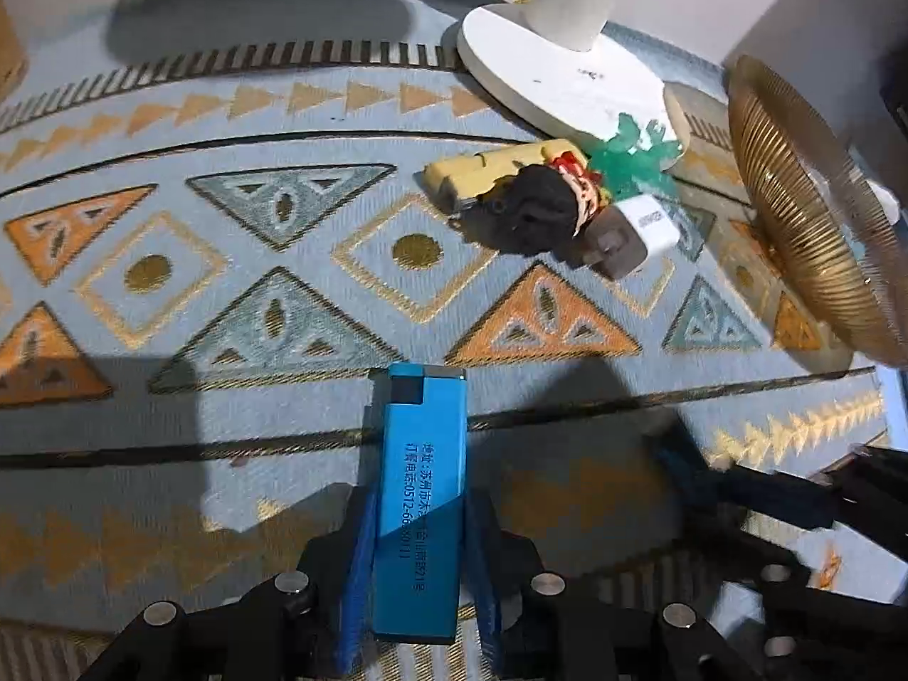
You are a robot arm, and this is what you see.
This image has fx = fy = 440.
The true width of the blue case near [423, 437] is 0.022 metres.
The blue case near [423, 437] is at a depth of 0.120 metres.
